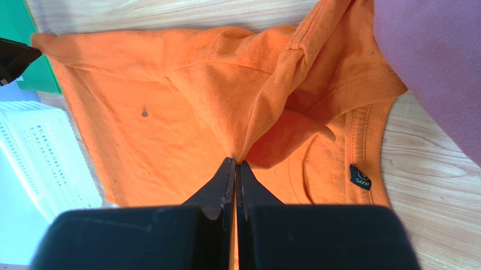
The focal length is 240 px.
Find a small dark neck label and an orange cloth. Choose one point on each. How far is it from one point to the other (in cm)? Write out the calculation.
Small dark neck label: pixel (359, 179), depth: about 19.2 cm
Orange cloth: pixel (329, 86), depth: about 18.0 cm
Difference in the image plane: about 7.7 cm
Depth difference = 19.2 - 18.0 = 1.2 cm
Total distance = sqrt(difference in the image plane^2 + depth difference^2) = sqrt(7.7^2 + 1.2^2) = 7.8 cm
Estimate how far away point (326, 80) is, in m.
0.178
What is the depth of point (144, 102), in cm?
35.0
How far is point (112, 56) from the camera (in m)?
0.332
